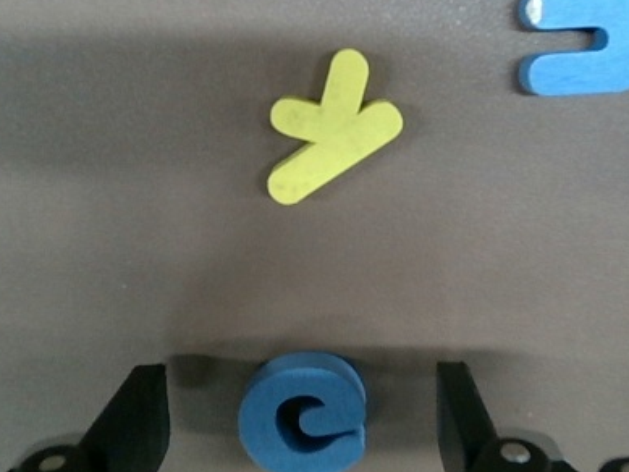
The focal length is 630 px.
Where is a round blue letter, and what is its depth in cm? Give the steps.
Pixel: (301, 416)
Edges: (238, 413), (366, 418)
Apparent size = √((366 − 238)² + (418 − 413)²) = 128 px
True size ≈ 3.1 cm
Distance from the camera = focal length × true size / apparent size = 630 × 3.1 / 128 = 15.3 cm
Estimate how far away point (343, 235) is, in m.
0.148
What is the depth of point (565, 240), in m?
0.148
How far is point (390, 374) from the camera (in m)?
0.156
